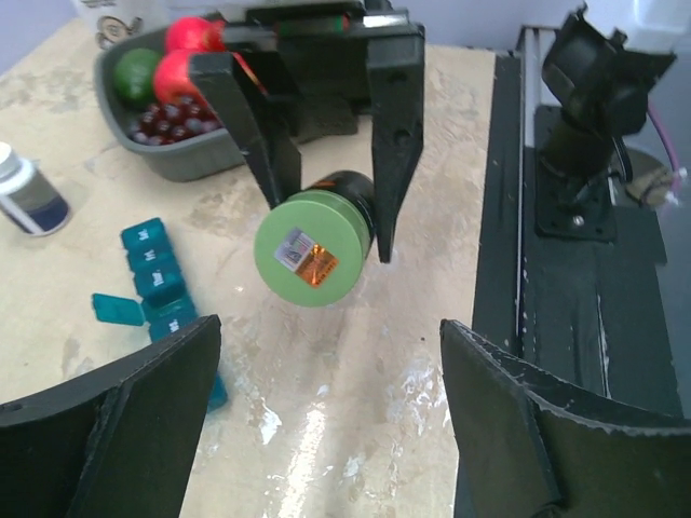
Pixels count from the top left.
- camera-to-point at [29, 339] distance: 36.4 cm
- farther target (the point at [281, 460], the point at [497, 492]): the point at [281, 460]
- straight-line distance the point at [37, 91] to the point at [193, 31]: 26.4 cm
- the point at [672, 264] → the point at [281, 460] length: 37.2 cm
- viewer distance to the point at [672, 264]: 37.2 cm
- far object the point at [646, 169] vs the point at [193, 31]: the point at [193, 31]
